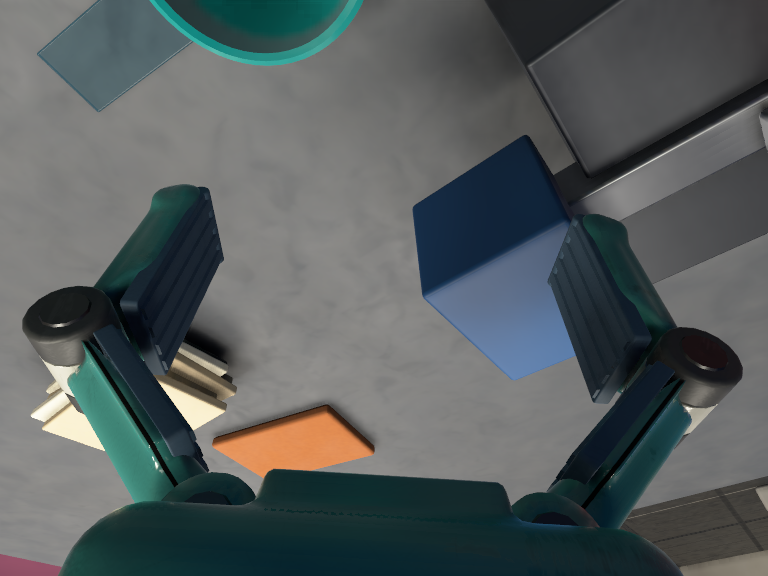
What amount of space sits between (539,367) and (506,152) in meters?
0.089

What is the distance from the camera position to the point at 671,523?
3.089m

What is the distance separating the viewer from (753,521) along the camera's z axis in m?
3.104

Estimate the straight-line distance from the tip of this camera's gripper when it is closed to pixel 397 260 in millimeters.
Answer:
195

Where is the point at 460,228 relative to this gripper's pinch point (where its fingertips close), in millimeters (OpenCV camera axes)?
(26, -7, 40)

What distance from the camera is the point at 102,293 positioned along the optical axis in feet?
0.309

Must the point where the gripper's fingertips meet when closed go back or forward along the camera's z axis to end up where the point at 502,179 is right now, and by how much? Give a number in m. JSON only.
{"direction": "forward", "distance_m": 0.041}

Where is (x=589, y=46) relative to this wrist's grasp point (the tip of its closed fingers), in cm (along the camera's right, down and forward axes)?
(6.2, -6.0, 1.3)

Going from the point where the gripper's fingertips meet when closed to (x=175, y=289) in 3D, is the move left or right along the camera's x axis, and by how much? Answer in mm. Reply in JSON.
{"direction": "left", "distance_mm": 49}

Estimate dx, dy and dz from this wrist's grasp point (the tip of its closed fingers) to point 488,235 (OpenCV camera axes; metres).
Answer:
(0.034, -0.003, 0.028)

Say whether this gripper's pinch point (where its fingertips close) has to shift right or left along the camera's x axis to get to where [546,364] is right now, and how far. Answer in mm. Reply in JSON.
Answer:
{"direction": "right", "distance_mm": 66}

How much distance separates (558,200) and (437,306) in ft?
0.176

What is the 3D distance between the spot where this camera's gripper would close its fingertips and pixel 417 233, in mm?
58

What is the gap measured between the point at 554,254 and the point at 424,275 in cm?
4.5

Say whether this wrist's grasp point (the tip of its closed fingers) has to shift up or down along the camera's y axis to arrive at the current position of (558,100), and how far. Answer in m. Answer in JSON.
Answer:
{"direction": "up", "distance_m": 0.048}

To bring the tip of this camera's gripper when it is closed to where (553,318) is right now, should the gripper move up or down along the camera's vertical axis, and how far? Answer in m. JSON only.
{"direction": "down", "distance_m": 0.026}

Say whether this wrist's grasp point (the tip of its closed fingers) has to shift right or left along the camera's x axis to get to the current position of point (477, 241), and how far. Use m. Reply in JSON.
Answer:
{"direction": "right", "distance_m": 0.031}

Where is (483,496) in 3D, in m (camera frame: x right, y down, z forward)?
(0.013, 0.027, 0.062)

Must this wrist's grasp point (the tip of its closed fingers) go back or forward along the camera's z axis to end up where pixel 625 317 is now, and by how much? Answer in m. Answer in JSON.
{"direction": "back", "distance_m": 0.035}

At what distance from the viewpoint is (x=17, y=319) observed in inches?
14.28
